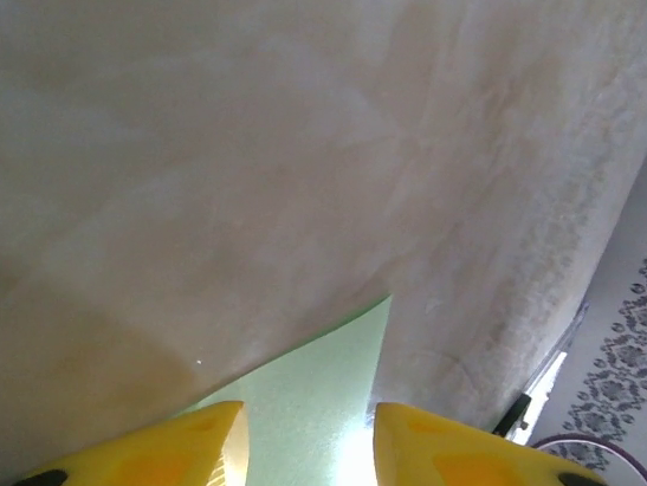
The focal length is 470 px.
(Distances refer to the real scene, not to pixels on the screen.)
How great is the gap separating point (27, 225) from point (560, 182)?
0.239 meters

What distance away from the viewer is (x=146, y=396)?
0.074 meters

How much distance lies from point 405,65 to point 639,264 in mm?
600

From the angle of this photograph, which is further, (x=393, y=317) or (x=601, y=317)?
(x=601, y=317)

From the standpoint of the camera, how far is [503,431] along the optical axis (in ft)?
1.379

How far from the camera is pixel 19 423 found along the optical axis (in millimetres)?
59

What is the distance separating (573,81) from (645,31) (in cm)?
10.6

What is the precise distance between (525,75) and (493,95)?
2.2 cm

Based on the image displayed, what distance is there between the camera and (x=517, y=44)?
0.133m

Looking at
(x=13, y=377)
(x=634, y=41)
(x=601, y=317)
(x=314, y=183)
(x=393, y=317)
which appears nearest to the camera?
(x=13, y=377)

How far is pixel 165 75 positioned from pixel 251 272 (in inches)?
1.47

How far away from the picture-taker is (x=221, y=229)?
0.073m

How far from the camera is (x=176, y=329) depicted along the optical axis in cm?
7.4

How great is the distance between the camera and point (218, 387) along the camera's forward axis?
0.288 feet

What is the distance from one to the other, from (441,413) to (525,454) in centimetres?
17.8

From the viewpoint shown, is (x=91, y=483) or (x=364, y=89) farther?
(x=364, y=89)

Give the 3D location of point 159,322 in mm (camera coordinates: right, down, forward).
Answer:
(-25, 12, 70)

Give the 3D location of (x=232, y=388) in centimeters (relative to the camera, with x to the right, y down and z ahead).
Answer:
(-1.8, 2.9, 9.1)

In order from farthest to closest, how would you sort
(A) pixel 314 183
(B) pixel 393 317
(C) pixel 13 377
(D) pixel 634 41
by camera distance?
(D) pixel 634 41 → (B) pixel 393 317 → (A) pixel 314 183 → (C) pixel 13 377

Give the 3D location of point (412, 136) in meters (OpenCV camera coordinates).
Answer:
(0.020, -0.024, 0.107)

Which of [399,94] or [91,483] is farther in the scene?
[399,94]

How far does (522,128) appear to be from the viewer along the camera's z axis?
6.38 inches

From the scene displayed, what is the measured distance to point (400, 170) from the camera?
4.31 inches
